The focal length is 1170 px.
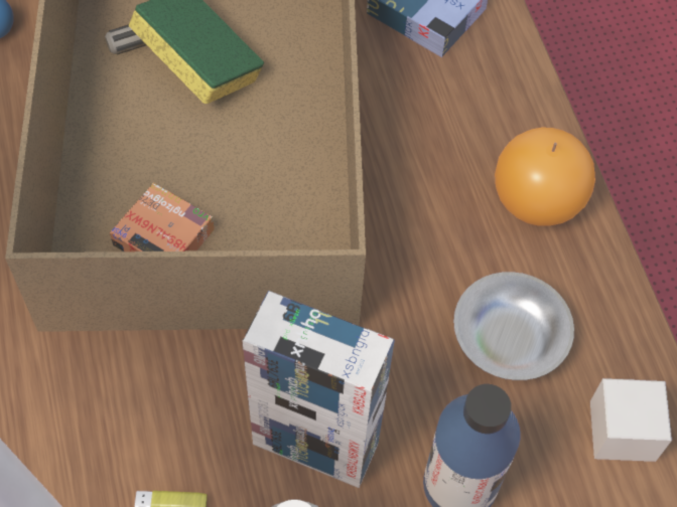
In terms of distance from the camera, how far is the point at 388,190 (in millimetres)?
1029

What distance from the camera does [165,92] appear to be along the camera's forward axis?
42.21 inches

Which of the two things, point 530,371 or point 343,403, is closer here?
point 343,403

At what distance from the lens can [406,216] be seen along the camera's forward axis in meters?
1.016

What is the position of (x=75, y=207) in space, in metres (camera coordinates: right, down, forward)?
(-0.226, -0.039, 1.008)

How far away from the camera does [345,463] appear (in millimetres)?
860

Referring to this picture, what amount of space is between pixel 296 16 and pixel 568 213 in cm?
33.6

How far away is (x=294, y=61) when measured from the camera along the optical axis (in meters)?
1.094

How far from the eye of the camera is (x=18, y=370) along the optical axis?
36.80 inches

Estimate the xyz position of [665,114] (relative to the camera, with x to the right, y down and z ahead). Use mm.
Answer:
(591, -252, 2112)

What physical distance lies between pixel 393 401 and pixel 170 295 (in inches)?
7.65

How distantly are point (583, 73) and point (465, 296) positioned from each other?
1.304 m

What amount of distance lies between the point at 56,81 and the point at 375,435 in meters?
0.420

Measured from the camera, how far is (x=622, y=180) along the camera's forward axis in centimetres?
203.7

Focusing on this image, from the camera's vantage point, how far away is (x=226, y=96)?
1072 mm

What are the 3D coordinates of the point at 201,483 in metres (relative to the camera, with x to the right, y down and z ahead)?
(-0.104, 0.175, 0.893)

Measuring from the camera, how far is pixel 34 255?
2.789 ft

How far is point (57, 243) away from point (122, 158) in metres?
0.099

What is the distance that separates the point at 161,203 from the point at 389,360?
0.306m
